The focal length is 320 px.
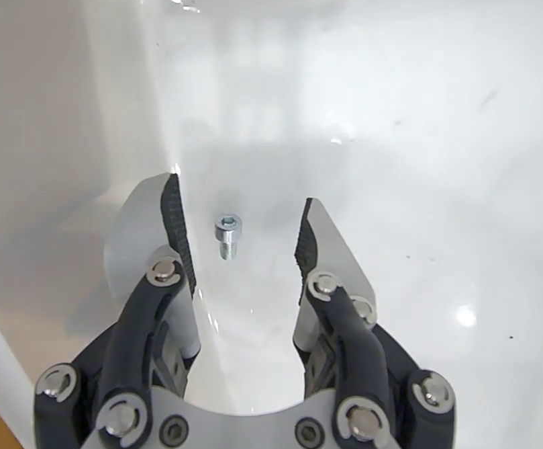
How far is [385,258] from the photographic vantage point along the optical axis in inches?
5.92

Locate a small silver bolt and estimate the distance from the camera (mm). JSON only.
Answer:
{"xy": [227, 237], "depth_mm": 150}

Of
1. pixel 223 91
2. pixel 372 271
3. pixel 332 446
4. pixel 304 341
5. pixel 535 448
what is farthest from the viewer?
pixel 535 448

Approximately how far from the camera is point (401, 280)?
154mm

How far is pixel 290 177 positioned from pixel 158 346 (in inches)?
3.47

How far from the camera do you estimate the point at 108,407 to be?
59 millimetres

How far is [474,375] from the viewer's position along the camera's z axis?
0.17m

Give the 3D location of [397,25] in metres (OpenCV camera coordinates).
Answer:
(0.044, -0.069, 0.110)

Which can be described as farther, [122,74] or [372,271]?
[372,271]

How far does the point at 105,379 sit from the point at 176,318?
26mm

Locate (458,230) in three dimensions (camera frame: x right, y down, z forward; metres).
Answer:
(0.077, 0.003, 0.140)

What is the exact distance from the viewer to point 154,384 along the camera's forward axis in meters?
0.07

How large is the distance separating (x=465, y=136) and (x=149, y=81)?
12.7 cm

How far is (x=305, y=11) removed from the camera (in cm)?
11.2

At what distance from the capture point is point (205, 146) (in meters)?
0.14

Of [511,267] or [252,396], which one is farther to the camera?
[252,396]

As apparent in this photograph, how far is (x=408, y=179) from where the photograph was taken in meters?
0.13

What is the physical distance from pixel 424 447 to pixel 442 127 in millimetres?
104
